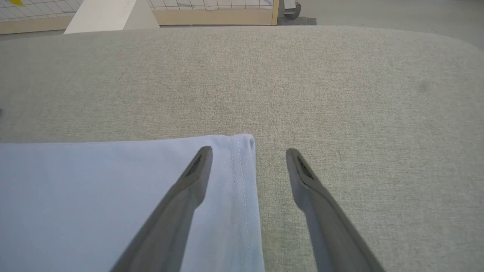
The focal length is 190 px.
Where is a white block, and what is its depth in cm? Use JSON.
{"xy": [110, 15], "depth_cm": 60.1}
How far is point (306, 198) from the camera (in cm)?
8.2
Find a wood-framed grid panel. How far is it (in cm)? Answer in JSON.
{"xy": [212, 15], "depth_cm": 69.6}
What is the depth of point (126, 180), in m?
0.155
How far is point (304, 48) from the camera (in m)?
0.215
